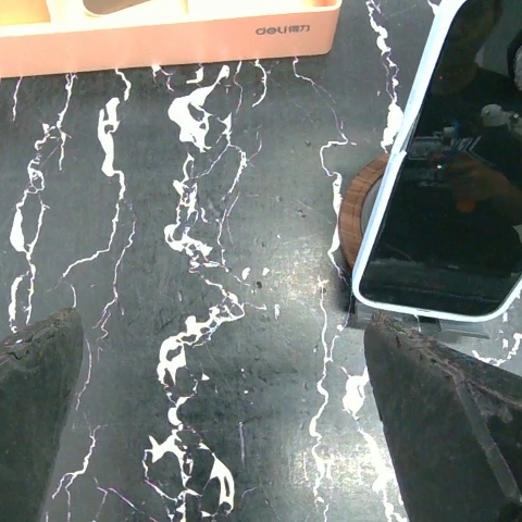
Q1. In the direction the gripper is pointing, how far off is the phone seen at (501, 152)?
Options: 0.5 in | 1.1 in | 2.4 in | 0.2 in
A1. 2.4 in

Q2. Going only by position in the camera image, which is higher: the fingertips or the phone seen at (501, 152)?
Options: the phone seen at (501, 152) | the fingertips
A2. the phone seen at (501, 152)

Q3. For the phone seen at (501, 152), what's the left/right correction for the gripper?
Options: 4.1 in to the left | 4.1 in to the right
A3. 4.1 in to the right

